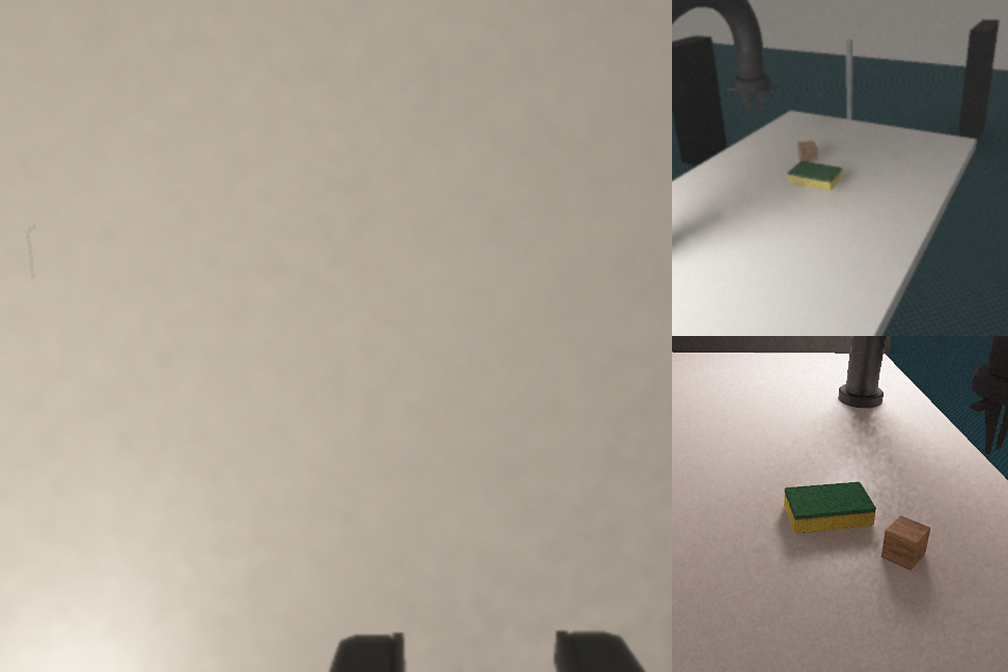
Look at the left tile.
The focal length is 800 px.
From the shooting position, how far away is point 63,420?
20.2cm

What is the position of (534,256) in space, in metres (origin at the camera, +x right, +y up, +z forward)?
(0.045, 0.018, 0.180)

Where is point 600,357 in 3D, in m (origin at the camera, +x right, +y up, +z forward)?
(0.064, -0.005, 0.188)

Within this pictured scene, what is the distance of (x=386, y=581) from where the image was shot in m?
0.215

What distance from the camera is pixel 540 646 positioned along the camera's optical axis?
220 millimetres

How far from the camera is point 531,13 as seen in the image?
162 mm

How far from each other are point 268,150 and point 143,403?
70mm

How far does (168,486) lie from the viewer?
208 mm

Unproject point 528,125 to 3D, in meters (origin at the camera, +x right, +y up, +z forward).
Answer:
(0.041, 0.045, 0.170)

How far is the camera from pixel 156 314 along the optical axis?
191 millimetres

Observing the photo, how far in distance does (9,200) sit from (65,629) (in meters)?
0.121

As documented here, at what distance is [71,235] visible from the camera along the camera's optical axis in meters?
0.185

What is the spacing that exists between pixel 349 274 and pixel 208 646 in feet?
0.384

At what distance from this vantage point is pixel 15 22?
169 millimetres

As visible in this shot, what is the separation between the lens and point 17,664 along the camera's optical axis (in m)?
0.232

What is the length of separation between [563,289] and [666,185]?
1.25 inches
